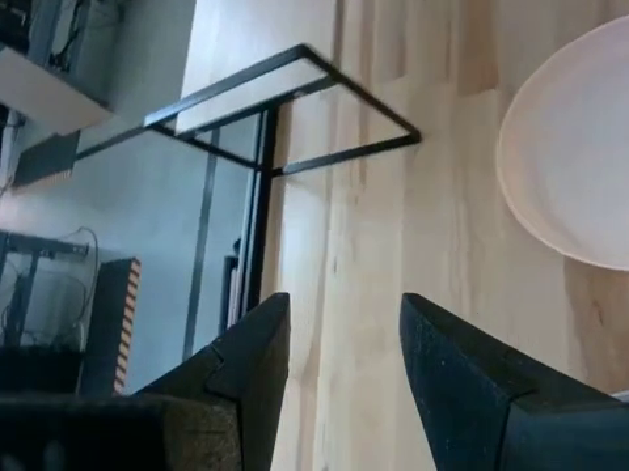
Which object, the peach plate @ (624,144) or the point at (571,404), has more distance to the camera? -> peach plate @ (624,144)
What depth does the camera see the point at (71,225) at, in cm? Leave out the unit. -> 318
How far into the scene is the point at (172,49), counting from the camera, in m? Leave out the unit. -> 2.81
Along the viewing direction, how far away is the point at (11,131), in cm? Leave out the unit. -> 419
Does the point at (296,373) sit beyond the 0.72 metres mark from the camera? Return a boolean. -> false
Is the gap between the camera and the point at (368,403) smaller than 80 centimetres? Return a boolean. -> true
